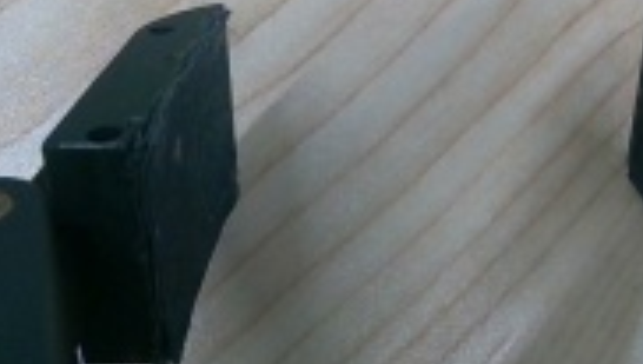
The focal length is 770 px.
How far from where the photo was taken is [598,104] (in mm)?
109

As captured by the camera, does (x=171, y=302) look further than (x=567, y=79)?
No

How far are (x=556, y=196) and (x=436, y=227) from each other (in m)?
0.017

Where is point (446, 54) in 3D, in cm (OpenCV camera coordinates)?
(1.9, -1.9, 11.4)

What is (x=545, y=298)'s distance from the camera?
10.1cm

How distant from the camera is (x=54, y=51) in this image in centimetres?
11.8

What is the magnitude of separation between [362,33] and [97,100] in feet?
0.171

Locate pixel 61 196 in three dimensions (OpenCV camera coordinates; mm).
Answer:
(-22, 1, 69)

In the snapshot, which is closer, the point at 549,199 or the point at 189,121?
the point at 189,121

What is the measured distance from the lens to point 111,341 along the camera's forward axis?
75mm

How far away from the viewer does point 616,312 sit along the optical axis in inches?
3.92

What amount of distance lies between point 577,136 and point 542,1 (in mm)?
23

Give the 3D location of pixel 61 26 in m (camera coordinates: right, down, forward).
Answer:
(-0.040, -0.024, 0.120)

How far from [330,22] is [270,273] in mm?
39

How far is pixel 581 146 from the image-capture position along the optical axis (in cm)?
10.7

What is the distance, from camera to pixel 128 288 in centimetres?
7.2

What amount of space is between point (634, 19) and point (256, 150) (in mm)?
61

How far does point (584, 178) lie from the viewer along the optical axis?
10.6 cm

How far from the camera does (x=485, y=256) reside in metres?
0.103
